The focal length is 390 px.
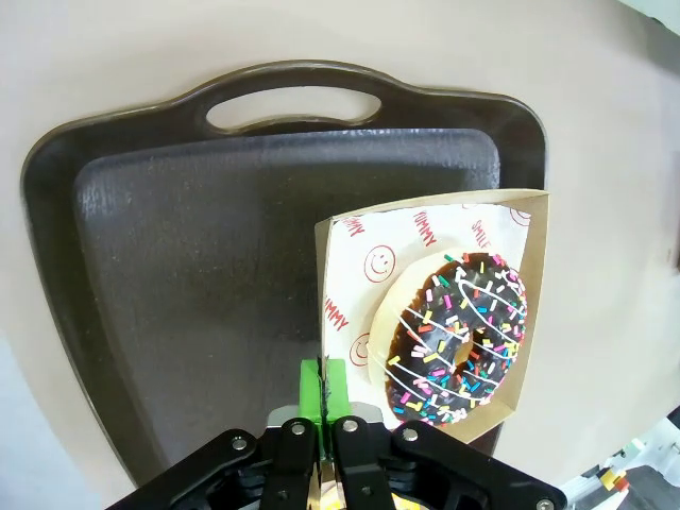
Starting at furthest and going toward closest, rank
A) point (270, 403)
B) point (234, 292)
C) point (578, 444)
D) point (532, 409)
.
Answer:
point (578, 444), point (532, 409), point (270, 403), point (234, 292)

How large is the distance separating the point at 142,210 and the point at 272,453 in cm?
14.9

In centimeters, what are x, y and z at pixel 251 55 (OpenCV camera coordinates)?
(-4.2, -10.5, 17.4)

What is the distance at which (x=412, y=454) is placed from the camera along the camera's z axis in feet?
0.300

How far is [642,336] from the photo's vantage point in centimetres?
34.8

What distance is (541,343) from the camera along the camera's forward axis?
0.966 ft

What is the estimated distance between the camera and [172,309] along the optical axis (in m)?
0.209

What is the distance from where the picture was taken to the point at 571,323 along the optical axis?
0.296m

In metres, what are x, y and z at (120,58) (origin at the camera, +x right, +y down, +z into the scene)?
(-0.110, -0.105, 0.158)

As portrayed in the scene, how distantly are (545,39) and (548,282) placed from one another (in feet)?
0.599

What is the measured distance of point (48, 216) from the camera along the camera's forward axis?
160 mm

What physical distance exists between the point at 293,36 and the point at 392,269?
12.9 cm

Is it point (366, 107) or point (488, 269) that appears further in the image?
point (366, 107)

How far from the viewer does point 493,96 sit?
18.6 cm

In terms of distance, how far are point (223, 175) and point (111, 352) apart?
0.426ft

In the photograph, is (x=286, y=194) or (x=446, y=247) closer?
(x=446, y=247)

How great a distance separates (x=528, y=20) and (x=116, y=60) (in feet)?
0.828

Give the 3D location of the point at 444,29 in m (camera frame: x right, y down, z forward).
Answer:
(0.065, -0.137, 0.191)

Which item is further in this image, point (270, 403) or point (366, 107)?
point (270, 403)

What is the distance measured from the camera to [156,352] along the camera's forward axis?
0.215 meters

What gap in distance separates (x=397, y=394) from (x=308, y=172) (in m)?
0.121

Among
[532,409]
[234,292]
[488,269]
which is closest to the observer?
[488,269]

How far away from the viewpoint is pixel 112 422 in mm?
212
